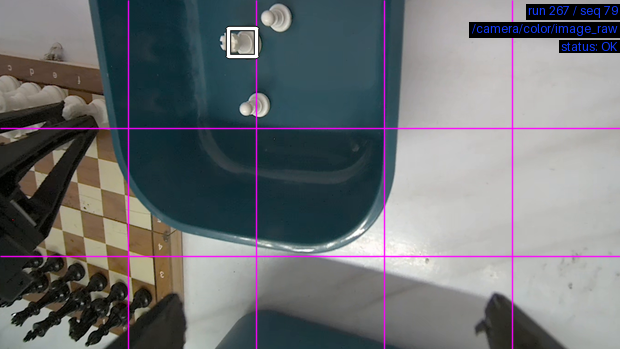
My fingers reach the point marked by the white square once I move fifty-six millimetres left, forty-seven millimetres up and one hundred forty-eight millimetres forward.
